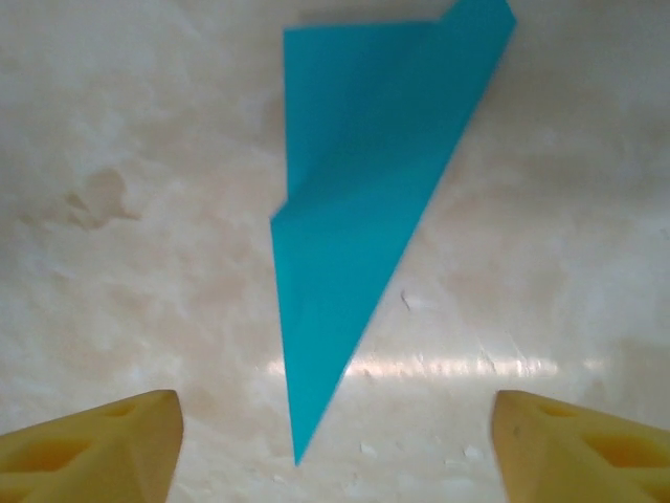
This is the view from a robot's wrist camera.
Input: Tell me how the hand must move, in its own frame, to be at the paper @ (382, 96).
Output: 1.7 cm right / 5.9 cm up / 9.4 cm forward
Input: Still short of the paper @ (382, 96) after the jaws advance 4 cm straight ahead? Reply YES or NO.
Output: YES
